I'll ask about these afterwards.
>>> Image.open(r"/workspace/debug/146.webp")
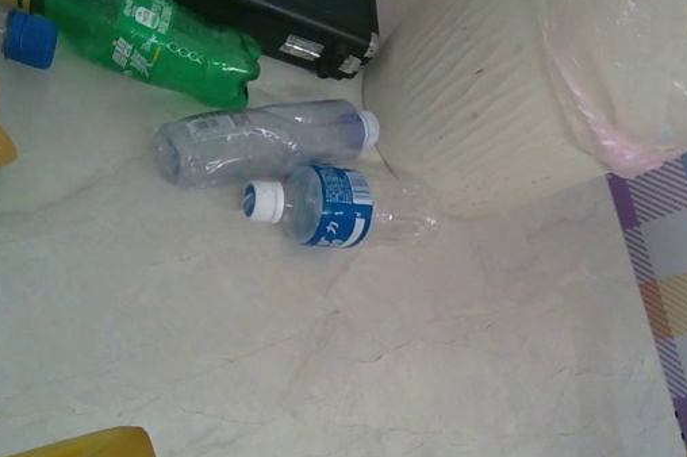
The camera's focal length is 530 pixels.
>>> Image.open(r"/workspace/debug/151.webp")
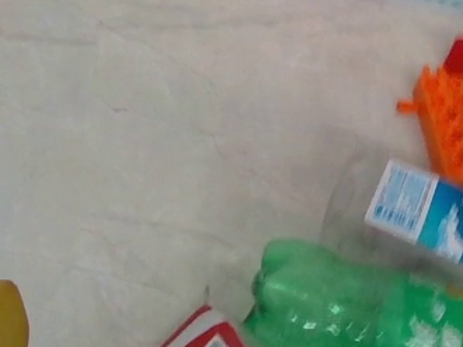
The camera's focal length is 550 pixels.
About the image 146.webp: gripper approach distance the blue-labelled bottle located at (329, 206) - 29.9 cm
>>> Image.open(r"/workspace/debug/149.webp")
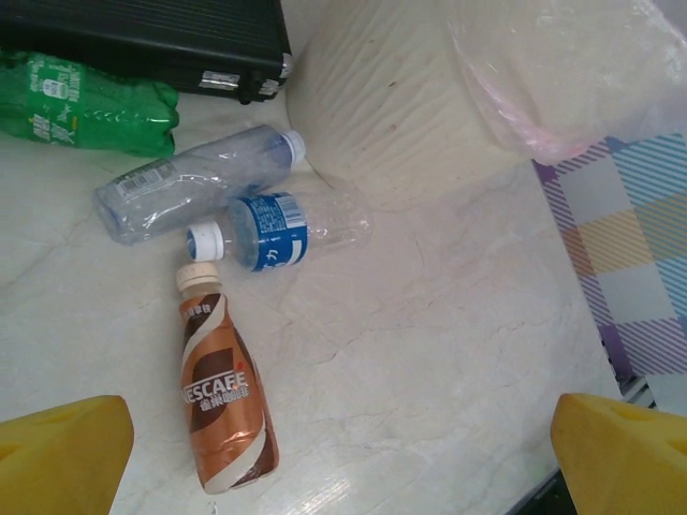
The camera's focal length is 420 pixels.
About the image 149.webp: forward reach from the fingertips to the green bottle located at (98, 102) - 24.5 cm
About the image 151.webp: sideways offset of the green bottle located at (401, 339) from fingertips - 4.5 cm to the right
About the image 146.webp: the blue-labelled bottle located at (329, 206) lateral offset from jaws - 6.3 cm to the left
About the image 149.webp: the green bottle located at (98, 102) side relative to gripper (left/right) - Left
